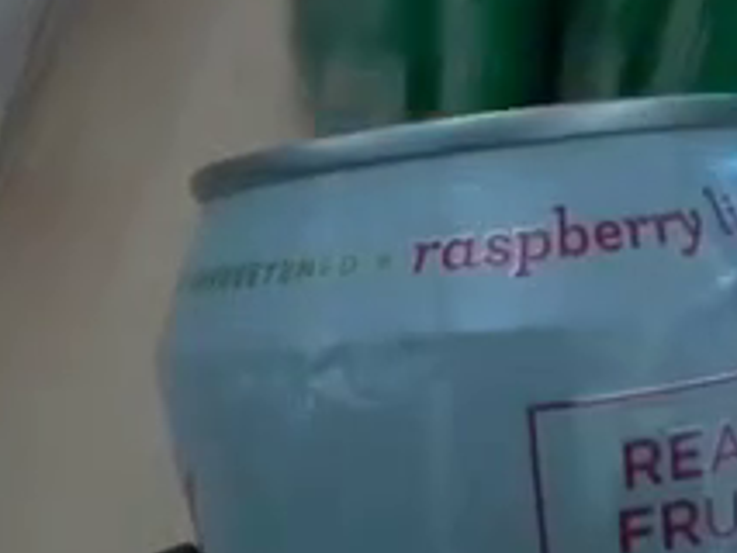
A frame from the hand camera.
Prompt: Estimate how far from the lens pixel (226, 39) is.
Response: 34.0 cm

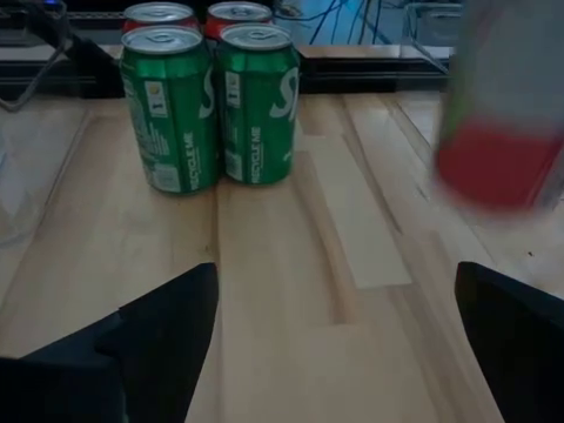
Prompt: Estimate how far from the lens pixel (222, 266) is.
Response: 27.5 cm

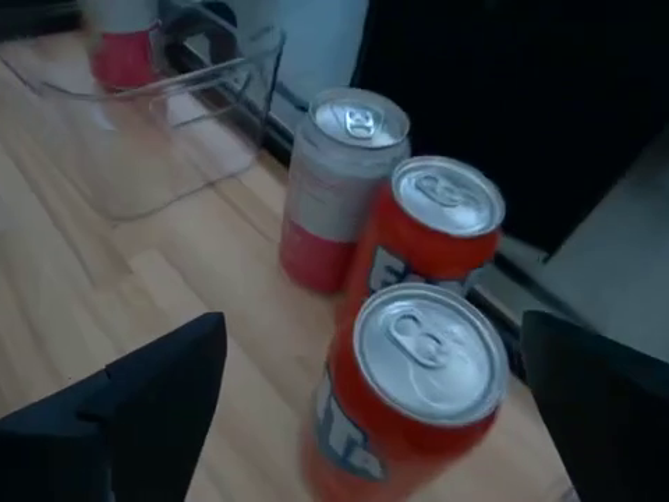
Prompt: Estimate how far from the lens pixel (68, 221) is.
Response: 31.3 cm

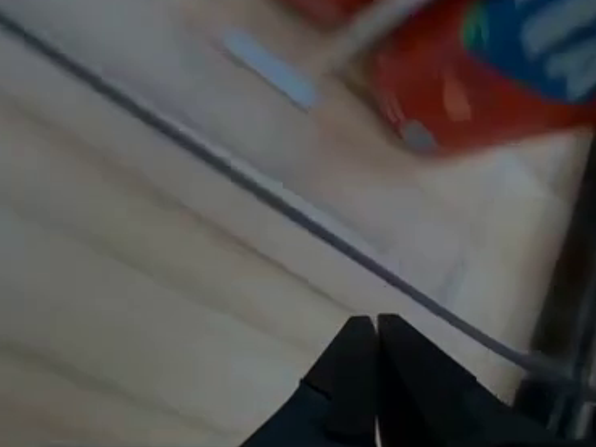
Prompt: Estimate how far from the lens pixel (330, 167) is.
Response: 20.2 cm

